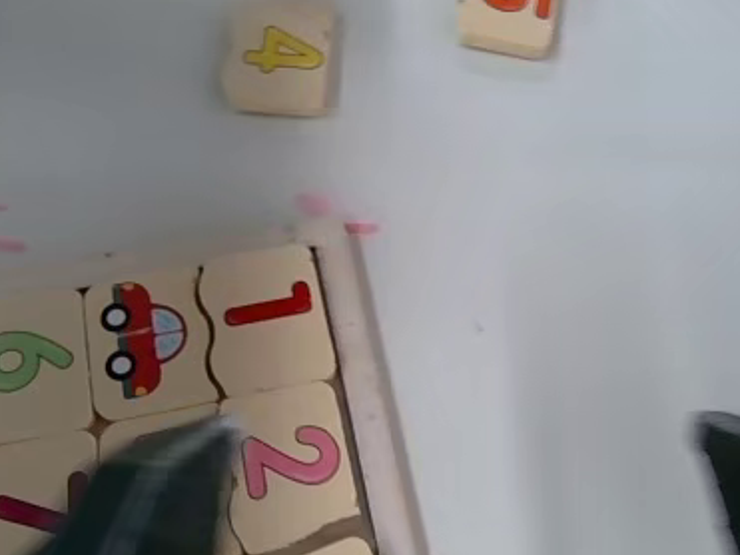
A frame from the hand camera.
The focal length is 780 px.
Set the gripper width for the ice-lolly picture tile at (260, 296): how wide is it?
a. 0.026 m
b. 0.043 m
a.
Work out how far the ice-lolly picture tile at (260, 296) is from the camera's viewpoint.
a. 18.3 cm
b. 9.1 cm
a.
